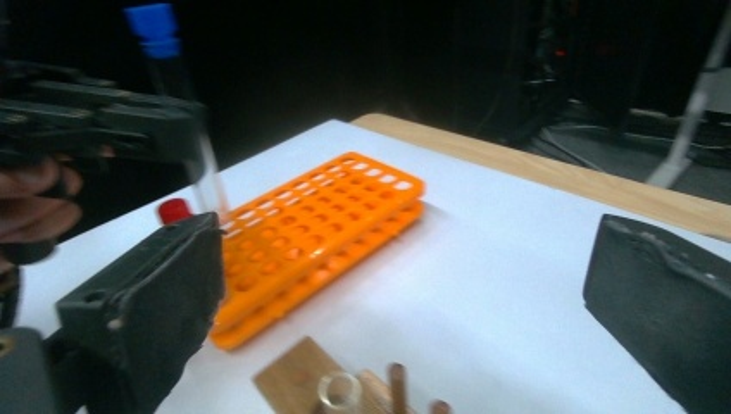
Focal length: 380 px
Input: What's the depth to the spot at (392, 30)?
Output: 150.0 cm from the camera.
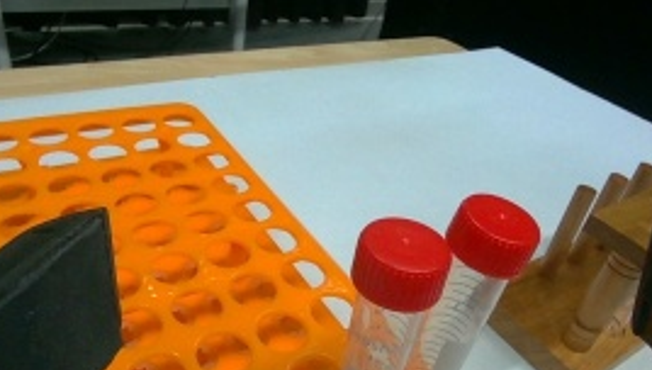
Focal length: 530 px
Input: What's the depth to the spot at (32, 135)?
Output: 26.0 cm from the camera.
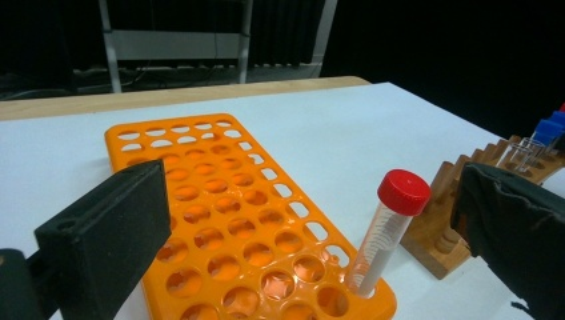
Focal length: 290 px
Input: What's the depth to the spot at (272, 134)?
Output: 39.2 cm from the camera.
